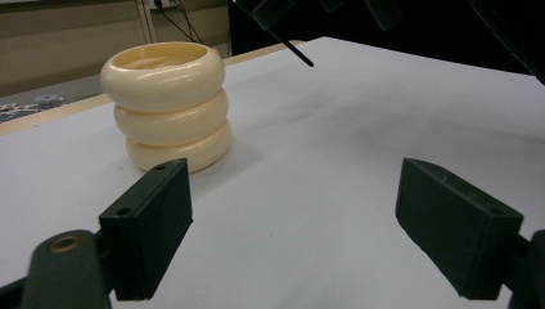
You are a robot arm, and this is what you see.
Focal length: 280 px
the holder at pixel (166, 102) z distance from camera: 21 cm
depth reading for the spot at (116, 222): 6 cm
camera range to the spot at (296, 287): 17 cm
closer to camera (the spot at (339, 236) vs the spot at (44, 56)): the spot at (339, 236)
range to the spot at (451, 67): 52 cm
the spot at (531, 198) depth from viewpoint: 24 cm
